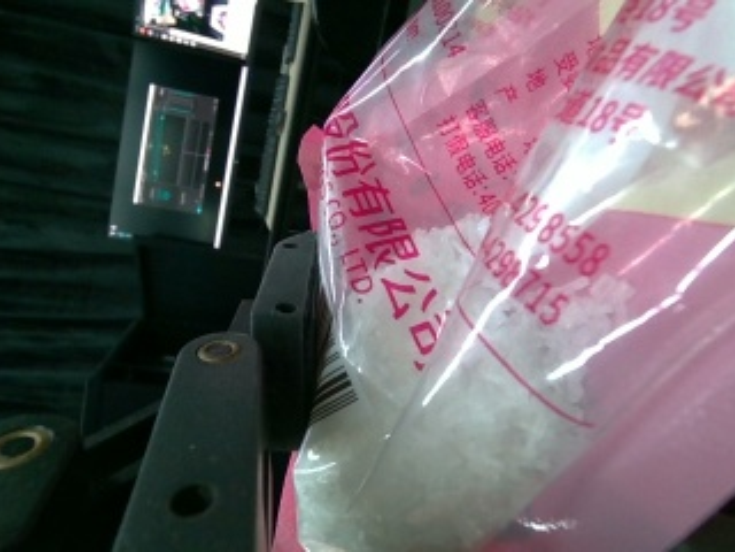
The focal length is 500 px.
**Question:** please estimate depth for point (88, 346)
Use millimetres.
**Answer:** 2193

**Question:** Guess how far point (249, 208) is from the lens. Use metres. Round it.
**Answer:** 1.79

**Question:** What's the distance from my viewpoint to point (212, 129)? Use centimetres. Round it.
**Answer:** 172

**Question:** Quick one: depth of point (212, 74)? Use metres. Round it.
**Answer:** 1.70

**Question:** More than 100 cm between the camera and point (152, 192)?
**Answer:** yes

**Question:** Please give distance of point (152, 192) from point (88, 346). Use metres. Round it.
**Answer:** 0.91

